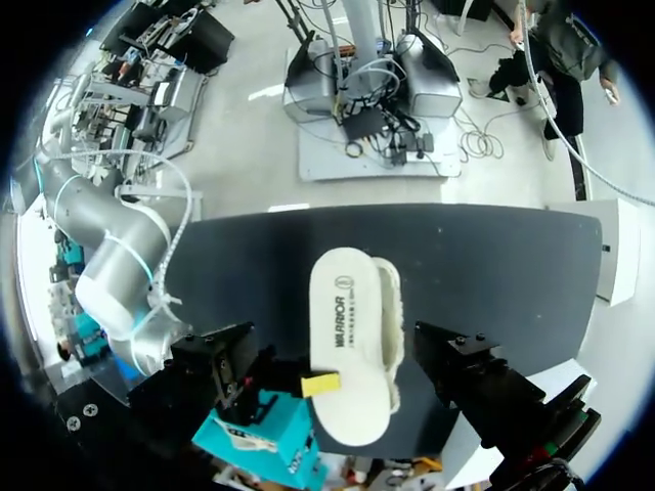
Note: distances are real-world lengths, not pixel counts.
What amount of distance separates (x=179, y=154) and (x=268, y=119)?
889 millimetres

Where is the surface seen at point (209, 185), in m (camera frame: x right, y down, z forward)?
(-0.857, -0.452, 1.269)

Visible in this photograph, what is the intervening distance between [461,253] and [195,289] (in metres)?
0.57

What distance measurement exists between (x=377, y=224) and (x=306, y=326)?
0.23 meters

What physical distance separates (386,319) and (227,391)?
251mm

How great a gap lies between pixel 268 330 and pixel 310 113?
92.9 cm

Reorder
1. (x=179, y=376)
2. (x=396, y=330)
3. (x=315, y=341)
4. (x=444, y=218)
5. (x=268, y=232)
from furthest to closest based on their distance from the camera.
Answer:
(x=268, y=232), (x=444, y=218), (x=396, y=330), (x=315, y=341), (x=179, y=376)

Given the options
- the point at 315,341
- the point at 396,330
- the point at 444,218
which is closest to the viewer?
the point at 315,341

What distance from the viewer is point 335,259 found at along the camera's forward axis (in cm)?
19.5

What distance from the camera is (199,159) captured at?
4.169 feet

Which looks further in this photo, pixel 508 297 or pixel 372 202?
pixel 372 202

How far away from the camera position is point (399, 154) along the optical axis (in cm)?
86.1

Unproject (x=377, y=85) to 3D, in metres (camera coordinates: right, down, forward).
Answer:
(0.208, -0.791, 0.794)

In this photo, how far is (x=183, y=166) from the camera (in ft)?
4.32

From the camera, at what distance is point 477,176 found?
908 mm

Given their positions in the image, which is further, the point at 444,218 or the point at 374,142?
the point at 374,142

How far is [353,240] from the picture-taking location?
1.148ft

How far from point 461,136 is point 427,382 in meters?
1.15

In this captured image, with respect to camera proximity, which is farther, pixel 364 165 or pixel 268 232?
pixel 364 165

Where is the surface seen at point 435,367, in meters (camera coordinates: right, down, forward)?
(0.044, 0.050, 0.076)

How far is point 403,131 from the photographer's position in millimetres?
860

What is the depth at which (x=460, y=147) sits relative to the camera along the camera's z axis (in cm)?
90.8

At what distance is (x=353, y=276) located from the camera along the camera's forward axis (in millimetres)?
194
